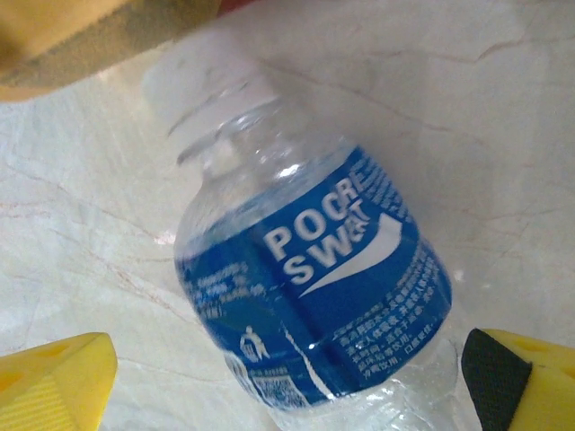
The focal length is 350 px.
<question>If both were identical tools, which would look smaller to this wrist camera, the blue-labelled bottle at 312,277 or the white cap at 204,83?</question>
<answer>the white cap</answer>
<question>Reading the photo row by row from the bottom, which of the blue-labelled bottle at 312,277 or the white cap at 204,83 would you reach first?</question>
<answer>the blue-labelled bottle</answer>
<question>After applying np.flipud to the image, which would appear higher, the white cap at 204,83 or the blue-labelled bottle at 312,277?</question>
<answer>the blue-labelled bottle</answer>
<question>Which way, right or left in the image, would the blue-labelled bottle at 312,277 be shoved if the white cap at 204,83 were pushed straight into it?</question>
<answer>right</answer>
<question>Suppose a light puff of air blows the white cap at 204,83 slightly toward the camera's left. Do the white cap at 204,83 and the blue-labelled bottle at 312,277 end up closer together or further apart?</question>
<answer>further apart</answer>
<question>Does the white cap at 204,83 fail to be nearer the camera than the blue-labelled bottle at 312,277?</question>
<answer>yes</answer>
